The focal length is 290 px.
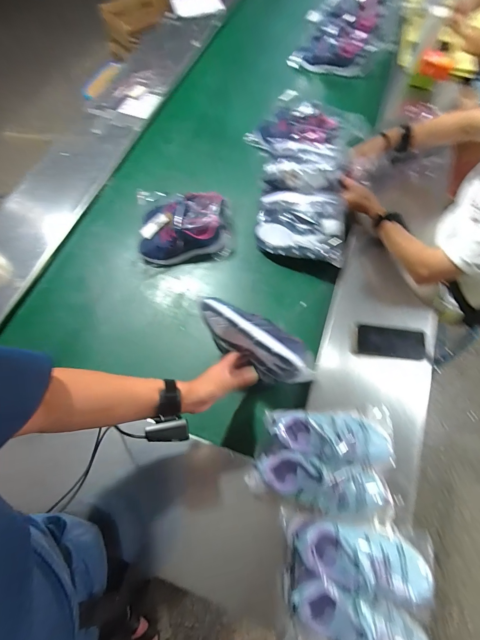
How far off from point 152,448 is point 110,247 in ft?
1.90

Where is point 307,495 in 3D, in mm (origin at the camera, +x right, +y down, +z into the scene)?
(120, 312, 523)

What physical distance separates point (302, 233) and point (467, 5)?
1.41 metres

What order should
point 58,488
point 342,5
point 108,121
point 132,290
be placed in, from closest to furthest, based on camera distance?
point 58,488 < point 132,290 < point 108,121 < point 342,5

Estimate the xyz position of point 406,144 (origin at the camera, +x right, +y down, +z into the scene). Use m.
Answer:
(0.489, -0.515, 0.864)

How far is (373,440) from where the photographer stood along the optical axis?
1.899 feet

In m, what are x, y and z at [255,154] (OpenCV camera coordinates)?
(0.055, -0.593, 1.054)

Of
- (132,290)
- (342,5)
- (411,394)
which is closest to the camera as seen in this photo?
(411,394)

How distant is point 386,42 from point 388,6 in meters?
0.32

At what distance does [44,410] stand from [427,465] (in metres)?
1.50

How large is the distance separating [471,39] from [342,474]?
164.8 cm

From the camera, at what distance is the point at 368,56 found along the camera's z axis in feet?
3.86

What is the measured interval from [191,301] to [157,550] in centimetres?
57.2

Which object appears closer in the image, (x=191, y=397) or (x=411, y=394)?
(x=191, y=397)

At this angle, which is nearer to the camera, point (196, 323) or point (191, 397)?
point (191, 397)

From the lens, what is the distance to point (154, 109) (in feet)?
3.52

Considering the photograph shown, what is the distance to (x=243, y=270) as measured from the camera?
0.81 metres

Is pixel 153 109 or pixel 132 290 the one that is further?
pixel 153 109

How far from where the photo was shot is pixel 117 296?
0.80 m

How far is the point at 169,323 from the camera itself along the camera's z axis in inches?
30.44

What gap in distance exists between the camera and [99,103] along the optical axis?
1.06 m

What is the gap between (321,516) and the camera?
548mm

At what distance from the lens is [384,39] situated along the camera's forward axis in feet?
3.97
